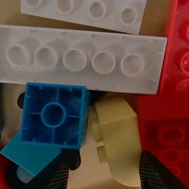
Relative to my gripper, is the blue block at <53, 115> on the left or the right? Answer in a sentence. To reach the blue block at <53, 115>, the hand has to go left.
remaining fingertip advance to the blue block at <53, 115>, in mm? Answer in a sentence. Along the gripper's pointing direction, the blue block at <53, 115> lies ahead of the fingertips by 8 millimetres.
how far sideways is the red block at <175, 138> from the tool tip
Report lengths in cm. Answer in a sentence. The arm's lateral step to align the jaws with the red block at <175, 138> is 3.6 centimetres to the right.
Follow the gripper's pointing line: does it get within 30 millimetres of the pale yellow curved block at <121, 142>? Yes
